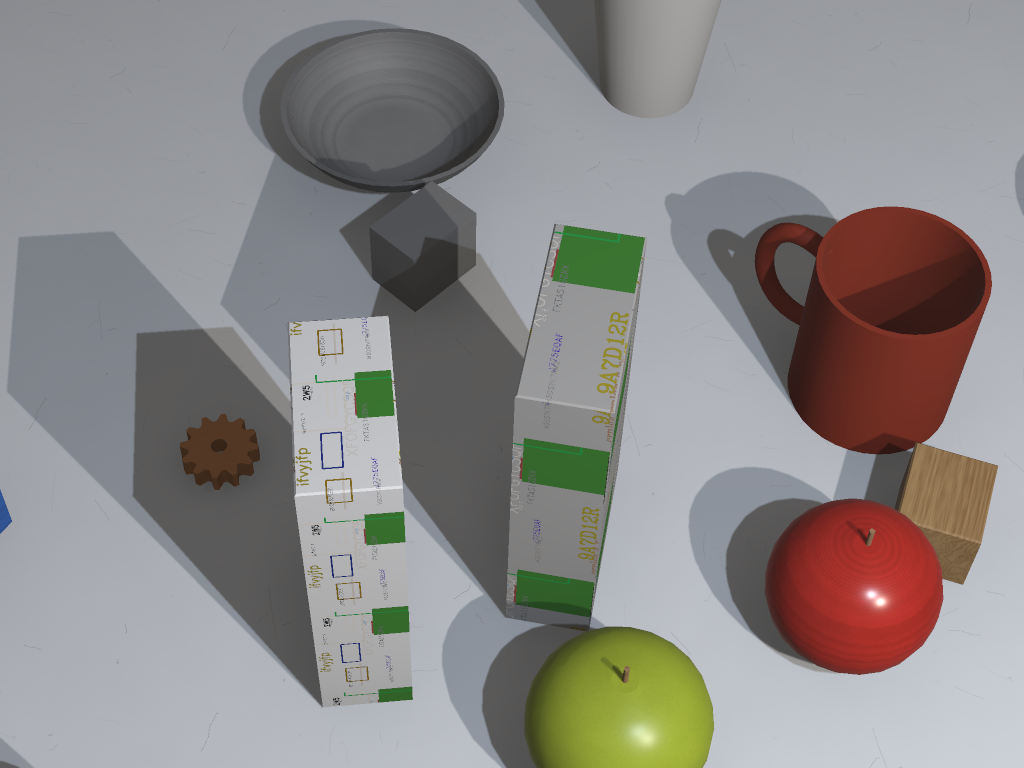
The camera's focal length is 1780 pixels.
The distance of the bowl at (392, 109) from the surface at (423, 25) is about 78 mm.
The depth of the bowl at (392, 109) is 1026 mm.
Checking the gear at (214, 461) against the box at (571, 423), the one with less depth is the box.
